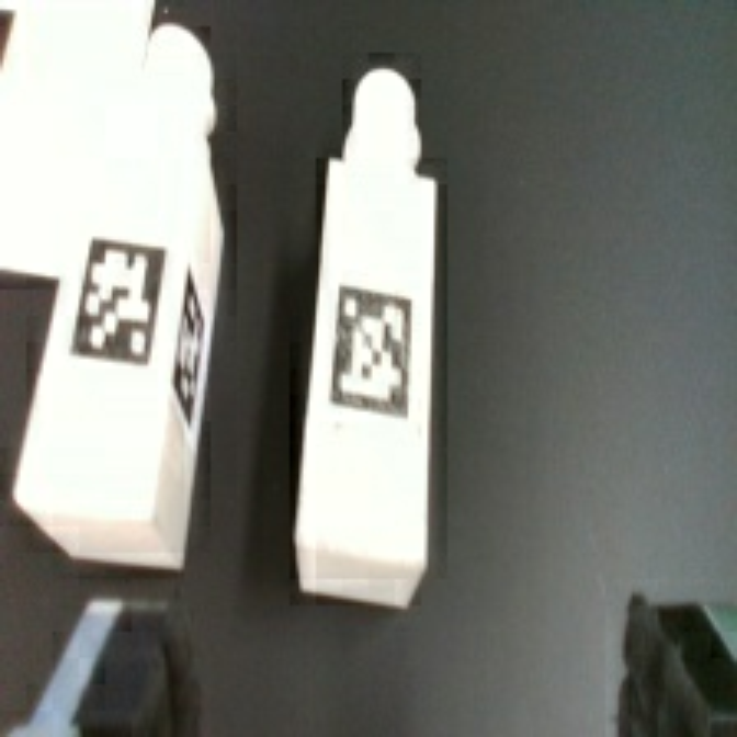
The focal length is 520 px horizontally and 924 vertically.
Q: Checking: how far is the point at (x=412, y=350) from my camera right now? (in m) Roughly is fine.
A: 0.13 m
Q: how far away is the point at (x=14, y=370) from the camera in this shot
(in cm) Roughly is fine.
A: 15 cm
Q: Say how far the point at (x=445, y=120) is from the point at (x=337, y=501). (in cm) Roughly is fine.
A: 10 cm
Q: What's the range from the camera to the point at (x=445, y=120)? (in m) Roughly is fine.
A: 0.19 m
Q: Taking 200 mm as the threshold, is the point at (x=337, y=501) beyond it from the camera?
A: no
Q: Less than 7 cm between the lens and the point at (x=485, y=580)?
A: no
